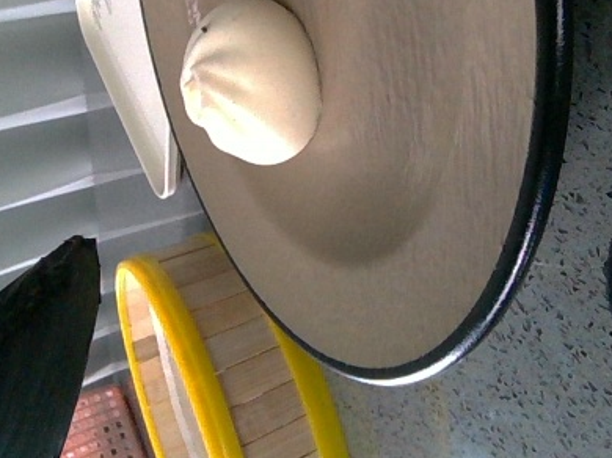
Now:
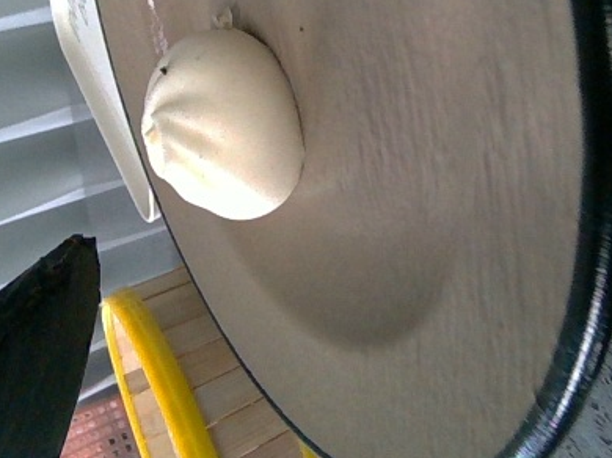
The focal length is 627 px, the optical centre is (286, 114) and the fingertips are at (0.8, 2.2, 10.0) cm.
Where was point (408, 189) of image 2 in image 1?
[410, 125]
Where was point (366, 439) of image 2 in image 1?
[367, 336]
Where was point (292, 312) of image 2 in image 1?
[305, 246]
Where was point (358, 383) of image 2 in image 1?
[362, 292]
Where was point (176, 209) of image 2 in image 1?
[206, 157]
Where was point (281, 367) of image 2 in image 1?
[293, 295]
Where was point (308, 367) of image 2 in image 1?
[318, 290]
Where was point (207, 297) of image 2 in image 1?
[227, 242]
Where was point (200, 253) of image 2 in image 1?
[223, 201]
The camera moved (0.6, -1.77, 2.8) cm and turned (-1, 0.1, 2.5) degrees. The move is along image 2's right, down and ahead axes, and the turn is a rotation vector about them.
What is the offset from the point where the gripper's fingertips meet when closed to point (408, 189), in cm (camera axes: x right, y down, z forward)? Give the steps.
Same point in image 1: (410, 125)
Lens distortion: small
Without the rotation = (410, 125) rotated by (1, -0.1, -2.5) degrees = (409, 109)
Disparity in y = 109 - 189 = -80 px
Pixels from centre = 109 - 114 = -5 px
Depth = (focal length · move down - pixels from centre · move ahead) / disparity = (627 · (-1.77) - (-5) · 2.8) / (-80) = (-1109.79 - (-14)) / (-80) = -1095.79 / (-80) = 13.7 cm
Right of the camera = (x - centre x) · depth / focal length = (408 - 286) · 13.7 / 627 = 2.7 cm
Down from the camera = (y - centre y) · depth / focal length = (189 - 114) · 13.7 / 627 = 1.6 cm
Offset = (right, down, depth) - fingertips = (2.7, 1.6, 13.7) - (0.8, 2.2, 10.0) = (1.9, -0.6, 3.7) cm
Between the fingers? no
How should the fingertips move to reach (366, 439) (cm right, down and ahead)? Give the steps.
Same point in image 1: (367, 336)
Lens distortion: small
Without the rotation = (367, 336) rotated by (1, -0.1, -2.5) degrees = (375, 320)
Disparity in y = 320 - 439 = -119 px
Pixels from centre = 320 - 114 = 206 px
Depth = (focal length · move down - pixels from centre · move ahead) / disparity = (627 · (-1.77) - 206 · 2.8) / (-119) = (-1109.79 - 576.8) / (-119) = -1686.59 / (-119) = 14.2 cm
Right of the camera = (x - centre x) · depth / focal length = (366 - 286) · 14.2 / 627 = 1.8 cm
Down from the camera = (y - centre y) · depth / focal length = (439 - 114) · 14.2 / 627 = 7.4 cm
Offset = (right, down, depth) - fingertips = (1.8, 7.4, 14.2) - (0.8, 2.2, 10.0) = (1.0, 5.2, 4.2) cm
Between the fingers? no
